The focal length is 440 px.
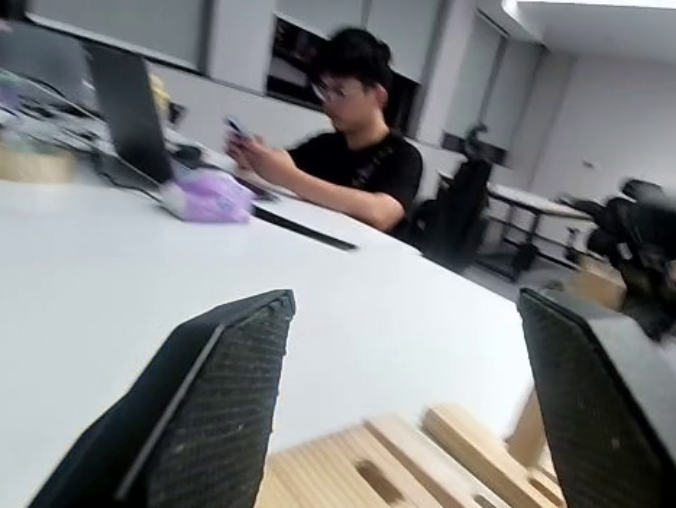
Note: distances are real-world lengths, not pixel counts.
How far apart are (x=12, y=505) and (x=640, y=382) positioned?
0.962 feet

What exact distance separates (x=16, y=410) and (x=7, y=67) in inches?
56.28

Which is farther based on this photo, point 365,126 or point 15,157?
point 365,126

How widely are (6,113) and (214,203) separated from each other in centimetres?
74.5

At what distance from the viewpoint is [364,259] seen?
2.573 ft

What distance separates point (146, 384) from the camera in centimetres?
6.5

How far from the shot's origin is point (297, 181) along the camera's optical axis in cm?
111.3

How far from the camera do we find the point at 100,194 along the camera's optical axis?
0.79 metres

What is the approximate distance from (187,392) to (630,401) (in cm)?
6.1

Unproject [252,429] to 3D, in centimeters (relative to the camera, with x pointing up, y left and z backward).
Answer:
(-3.2, 1.6, -8.3)

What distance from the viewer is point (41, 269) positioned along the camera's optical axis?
1.607 ft

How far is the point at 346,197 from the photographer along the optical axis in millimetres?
1090

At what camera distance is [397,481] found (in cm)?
27.6

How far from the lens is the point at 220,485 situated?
0.07 meters

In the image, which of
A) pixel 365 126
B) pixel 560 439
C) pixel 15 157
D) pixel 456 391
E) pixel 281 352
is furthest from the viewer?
pixel 365 126

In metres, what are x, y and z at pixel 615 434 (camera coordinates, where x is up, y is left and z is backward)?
(-0.025, -0.039, -0.057)

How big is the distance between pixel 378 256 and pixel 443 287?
0.15 m

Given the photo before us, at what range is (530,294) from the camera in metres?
0.09

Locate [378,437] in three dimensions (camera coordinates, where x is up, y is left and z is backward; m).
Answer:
(-0.134, -0.030, -0.313)

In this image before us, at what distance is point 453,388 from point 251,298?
38.8 cm

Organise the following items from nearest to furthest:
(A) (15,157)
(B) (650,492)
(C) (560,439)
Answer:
(B) (650,492) < (C) (560,439) < (A) (15,157)

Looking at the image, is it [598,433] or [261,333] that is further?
[261,333]
